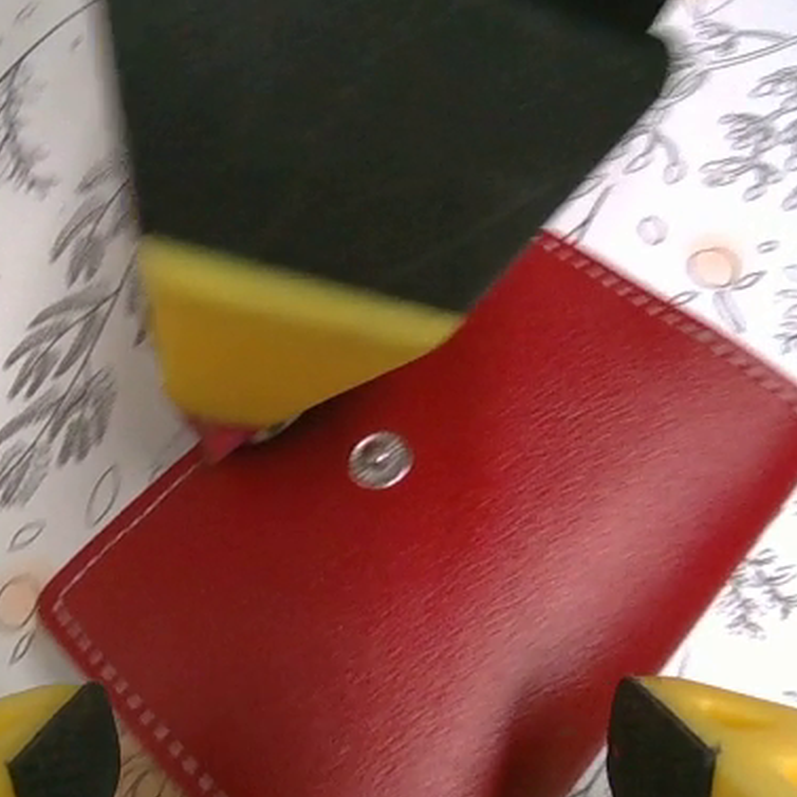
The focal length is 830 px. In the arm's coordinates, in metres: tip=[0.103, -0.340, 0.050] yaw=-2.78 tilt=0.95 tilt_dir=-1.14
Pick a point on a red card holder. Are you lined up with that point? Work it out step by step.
Red card holder: pixel (371, 677)
Going straight down, the gripper lands at: (375, 736)
Gap right in the picture ≈ 0.000 m
Gap up in the picture ≈ 0.008 m
Picture right, in the arm's axes = (cos(yaw), sin(yaw)) = (cos(-2.78), sin(-2.78)) = (-0.935, -0.354)
Picture up, in the arm's axes = (-sin(yaw), cos(yaw)) = (0.354, -0.935)
Move = gap right × picture right + gap up × picture up = 0.000 × (-0.935, -0.354) + 0.008 × (0.354, -0.935) = (0.003, -0.007) m
New position = tip + move = (0.103, -0.340) + (0.003, -0.007) = (0.106, -0.347) m
Distance to move = √(0.003² + (-0.007)²) = 0.008 m
Lined up (within 0.02 m)? 0.008 < 0.02, so yes
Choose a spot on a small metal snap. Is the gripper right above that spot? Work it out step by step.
Small metal snap: pixel (379, 457)
Going straight down, the gripper lands at: (375, 736)
Gap right in the picture ≈ 0.002 m
Gap up in the picture ≈ 0.041 m
Picture right, in the arm's axes = (cos(yaw), sin(yaw)) = (cos(-2.78), sin(-2.78)) = (-0.935, -0.354)
Picture up, in the arm's axes = (-sin(yaw), cos(yaw)) = (0.354, -0.935)
Move = gap right × picture right + gap up × picture up = 0.002 × (-0.935, -0.354) + 0.041 × (0.354, -0.935) = (0.013, -0.039) m
New position = tip + move = (0.103, -0.340) + (0.013, -0.039) = (0.116, -0.379) m
Distance to move = √(0.013² + (-0.039)²) = 0.041 m
Lined up (within 0.02 m)? 0.041 ≥ 0.02, so no
